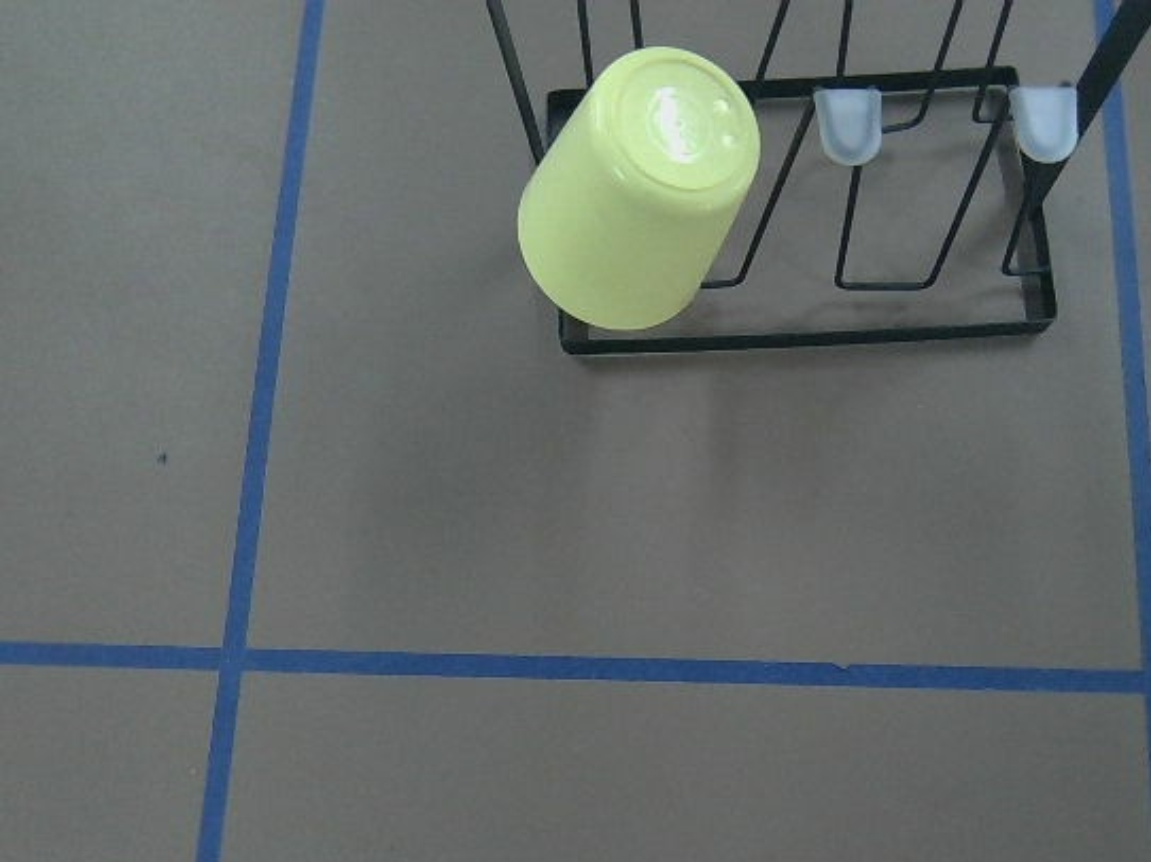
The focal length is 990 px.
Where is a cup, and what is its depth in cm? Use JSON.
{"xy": [633, 196], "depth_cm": 30.3}
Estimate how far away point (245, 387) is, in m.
0.465
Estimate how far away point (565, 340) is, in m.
0.456
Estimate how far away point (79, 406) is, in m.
0.466
